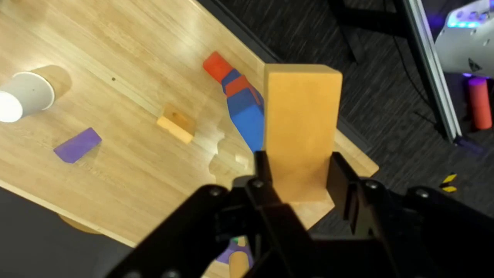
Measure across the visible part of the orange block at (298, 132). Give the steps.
Actual size ≈ 4.1 cm
Edge pixels: (264, 132), (334, 134)
Apparent size = √((334 − 264)² + (134 − 132)²) = 70 px
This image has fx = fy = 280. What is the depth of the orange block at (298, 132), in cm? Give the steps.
Depth = focal length × actual size ÷ apparent size = 280 × 4.1 ÷ 70 = 16.4 cm
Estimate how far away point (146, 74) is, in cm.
57.3
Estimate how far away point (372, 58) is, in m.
1.61
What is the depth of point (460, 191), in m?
2.17
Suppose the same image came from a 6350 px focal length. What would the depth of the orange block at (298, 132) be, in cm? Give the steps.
Depth = focal length × actual size ÷ apparent size = 6350 × 4.1 ÷ 70 = 371.9 cm
